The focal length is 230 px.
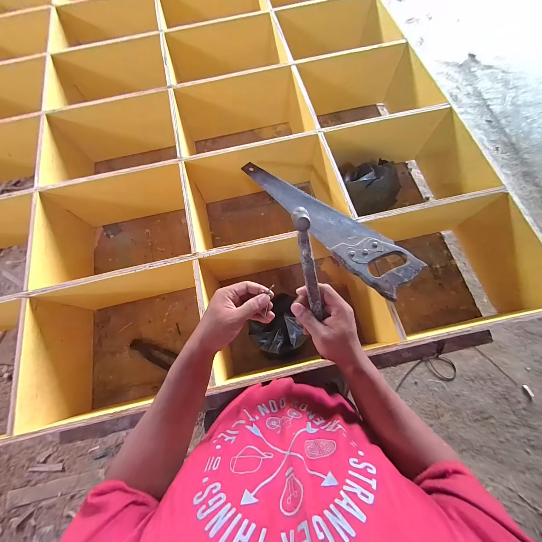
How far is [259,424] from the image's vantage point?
339 millimetres

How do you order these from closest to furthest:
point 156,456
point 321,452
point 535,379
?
point 321,452 → point 156,456 → point 535,379

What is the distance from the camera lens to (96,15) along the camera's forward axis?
1046 millimetres

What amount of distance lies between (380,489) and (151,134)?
4.329 ft

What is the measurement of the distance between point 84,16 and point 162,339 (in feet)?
4.734

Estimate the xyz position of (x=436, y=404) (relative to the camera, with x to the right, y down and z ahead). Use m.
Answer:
(0.971, 0.781, 1.367)

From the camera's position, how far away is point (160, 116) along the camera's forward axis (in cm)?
103.1

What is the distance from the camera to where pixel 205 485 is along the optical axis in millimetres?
243

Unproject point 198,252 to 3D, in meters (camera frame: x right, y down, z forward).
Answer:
(-0.174, -0.045, 0.558)

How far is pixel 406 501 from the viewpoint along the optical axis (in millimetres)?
218

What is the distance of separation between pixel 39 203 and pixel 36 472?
1.652 m

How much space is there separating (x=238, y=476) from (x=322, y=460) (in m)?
0.093

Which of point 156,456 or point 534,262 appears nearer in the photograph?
point 156,456

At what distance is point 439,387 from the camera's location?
1384mm

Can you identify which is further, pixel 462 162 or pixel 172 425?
pixel 462 162

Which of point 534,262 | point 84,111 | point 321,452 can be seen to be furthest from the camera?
point 84,111

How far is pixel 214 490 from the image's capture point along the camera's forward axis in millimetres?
236

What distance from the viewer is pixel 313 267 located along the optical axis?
13.93 inches

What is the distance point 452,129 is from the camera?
0.691 meters

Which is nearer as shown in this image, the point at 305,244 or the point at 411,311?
the point at 305,244

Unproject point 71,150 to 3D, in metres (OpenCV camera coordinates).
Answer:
(-0.710, -0.428, 0.830)

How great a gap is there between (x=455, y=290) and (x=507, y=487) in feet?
4.565

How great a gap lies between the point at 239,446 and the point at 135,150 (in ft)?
3.893
